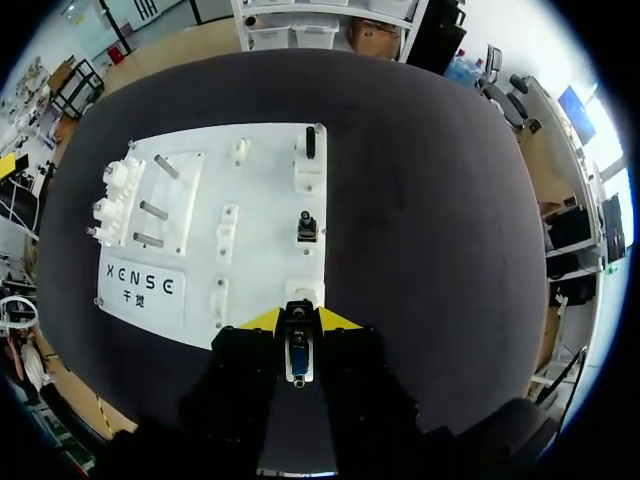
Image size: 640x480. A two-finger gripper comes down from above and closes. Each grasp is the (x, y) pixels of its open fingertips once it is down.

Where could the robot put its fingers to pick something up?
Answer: [[226, 151], [256, 150]]

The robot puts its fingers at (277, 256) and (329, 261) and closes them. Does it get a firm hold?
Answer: No

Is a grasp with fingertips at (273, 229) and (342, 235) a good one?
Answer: Yes

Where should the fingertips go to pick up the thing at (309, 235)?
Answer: [[286, 231], [328, 233]]

